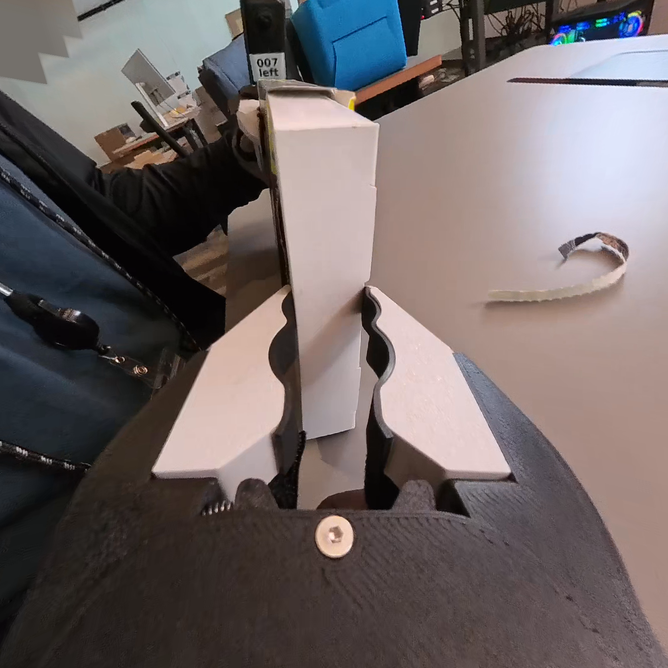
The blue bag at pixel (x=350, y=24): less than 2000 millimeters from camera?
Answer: yes
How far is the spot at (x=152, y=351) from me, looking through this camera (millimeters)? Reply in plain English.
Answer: In this image, the depth of the spot at (x=152, y=351) is roughly 274 millimeters.
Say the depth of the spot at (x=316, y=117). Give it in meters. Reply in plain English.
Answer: The camera is separated from the spot at (x=316, y=117) by 0.097 meters.
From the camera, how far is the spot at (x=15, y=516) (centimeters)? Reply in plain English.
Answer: The depth of the spot at (x=15, y=516) is 18.2 centimeters.
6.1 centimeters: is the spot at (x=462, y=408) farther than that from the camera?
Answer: yes
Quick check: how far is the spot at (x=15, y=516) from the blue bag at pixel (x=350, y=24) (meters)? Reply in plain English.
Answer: The spot at (x=15, y=516) and the blue bag at pixel (x=350, y=24) sit about 1.335 meters from each other.
